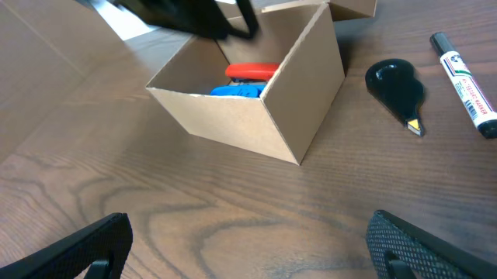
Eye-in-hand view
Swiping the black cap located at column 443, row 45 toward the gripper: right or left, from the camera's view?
Left.

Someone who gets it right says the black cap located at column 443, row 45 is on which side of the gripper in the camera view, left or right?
Right.

